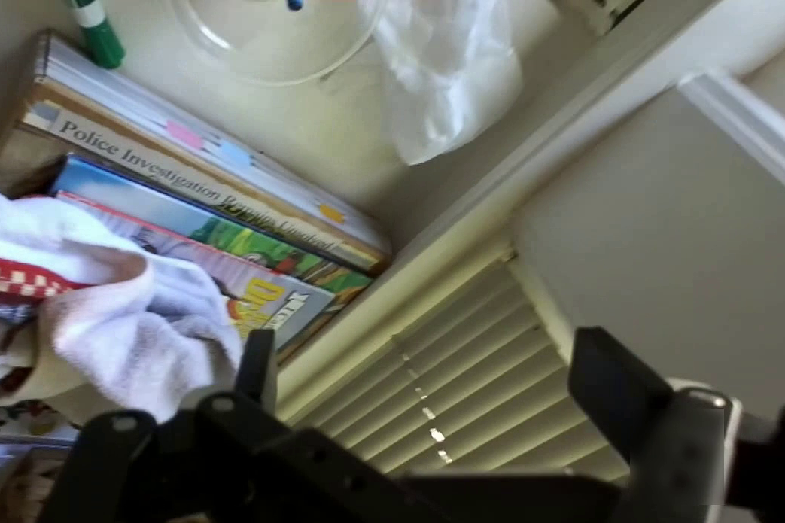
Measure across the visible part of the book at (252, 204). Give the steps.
Real size ≈ 29.1 cm
Edge pixels: (19, 108), (388, 260)
Apparent size = √((388 - 19)² + (260 - 108)²) = 399 px
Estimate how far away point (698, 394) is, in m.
0.12
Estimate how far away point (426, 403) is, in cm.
48.0
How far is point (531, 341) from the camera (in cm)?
42.3
